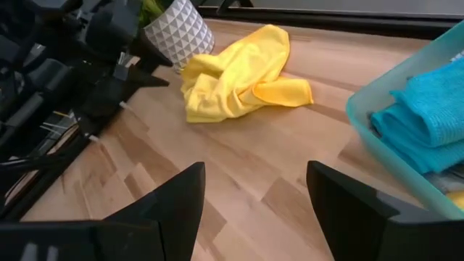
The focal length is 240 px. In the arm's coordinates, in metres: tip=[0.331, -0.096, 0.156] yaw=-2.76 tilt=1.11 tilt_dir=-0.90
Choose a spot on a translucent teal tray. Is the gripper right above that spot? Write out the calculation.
Translucent teal tray: at (371, 98)
Where the gripper would land: (335, 245)
Error right in the picture: about 0.075 m
Error up in the picture: about 0.114 m
Picture right, in the arm's axes = (cos(yaw), sin(yaw)) = (cos(-2.76), sin(-2.76)) = (-0.928, -0.372)
Picture up, in the arm's axes = (-sin(yaw), cos(yaw)) = (0.372, -0.928)
Move = error right * picture right + error up * picture up = 0.075 * (-0.928, -0.372) + 0.114 * (0.372, -0.928) = (-0.027, -0.134) m
Goal = tip + move = (0.331, -0.096) + (-0.027, -0.134) = (0.304, -0.230) m
Length of the move = sqrt((-0.027)^2 + (-0.134)^2) = 0.137 m
Lined up (within 0.02 m)? 0.137 >= 0.02, so no
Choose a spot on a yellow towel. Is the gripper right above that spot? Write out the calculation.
Yellow towel: at (234, 83)
Where the gripper would land: (335, 245)
Error right in the picture: about -0.089 m
Error up in the picture: about 0.248 m
Picture right, in the arm's axes = (cos(yaw), sin(yaw)) = (cos(-2.76), sin(-2.76)) = (-0.928, -0.372)
Picture up, in the arm's axes = (-sin(yaw), cos(yaw)) = (0.372, -0.928)
Move = error right * picture right + error up * picture up = -0.089 * (-0.928, -0.372) + 0.248 * (0.372, -0.928) = (0.175, -0.197) m
Goal = tip + move = (0.331, -0.096) + (0.175, -0.197) = (0.506, -0.293) m
Length of the move = sqrt(0.175^2 + (-0.197)^2) = 0.264 m
Lined up (within 0.02 m)? 0.264 >= 0.02, so no
